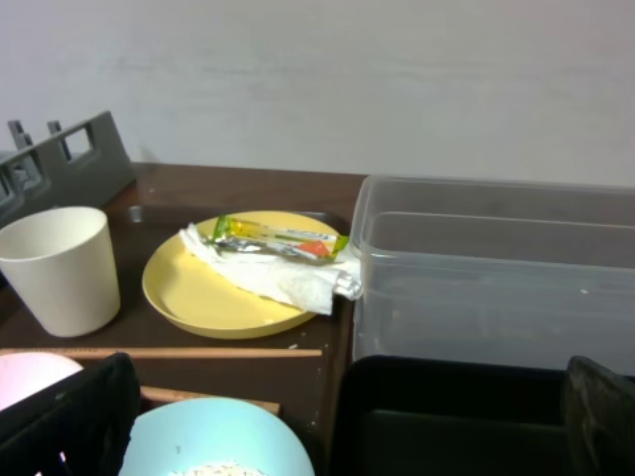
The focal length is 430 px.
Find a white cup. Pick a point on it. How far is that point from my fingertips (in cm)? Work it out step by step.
Where the fingertips would meet: at (343, 393), depth ≈ 9.5 cm
White cup: at (64, 278), depth ≈ 30.2 cm
Ahead = object depth − fingertip depth = 30.2 − 9.5 = 20.7 cm
Right of the fingertips ≈ -19.9 cm
Down from the fingertips ≈ -0.5 cm
Distance = √(ahead² + right² + down²) = √(20.7² + (-19.9)² + (-0.5)²) = 28.7 cm
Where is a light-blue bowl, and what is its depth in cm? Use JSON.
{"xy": [199, 431], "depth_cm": 23.1}
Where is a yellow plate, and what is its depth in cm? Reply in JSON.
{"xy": [213, 310], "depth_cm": 36.0}
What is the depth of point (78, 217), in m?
0.34
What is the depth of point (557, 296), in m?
0.35
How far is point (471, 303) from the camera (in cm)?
34.6
